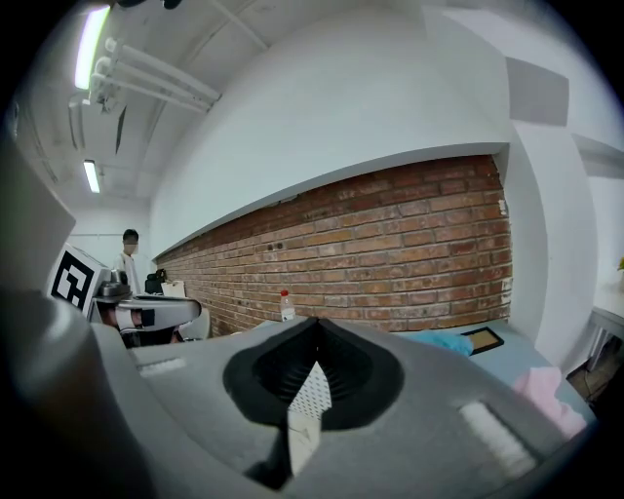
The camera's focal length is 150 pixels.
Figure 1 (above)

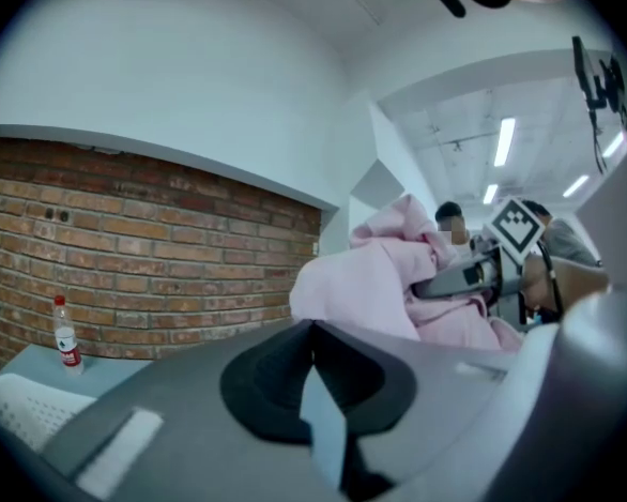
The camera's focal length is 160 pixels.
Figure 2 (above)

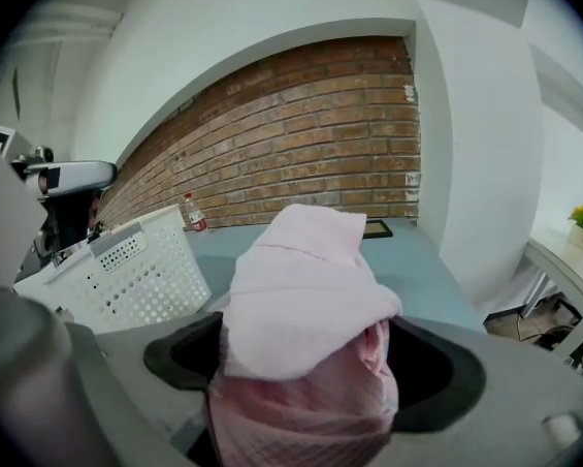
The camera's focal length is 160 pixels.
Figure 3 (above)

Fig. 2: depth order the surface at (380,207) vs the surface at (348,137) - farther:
The surface at (380,207)
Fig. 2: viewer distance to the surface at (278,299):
0.705 m
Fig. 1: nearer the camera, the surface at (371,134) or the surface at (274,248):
The surface at (371,134)
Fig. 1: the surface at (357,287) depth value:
0.604 m
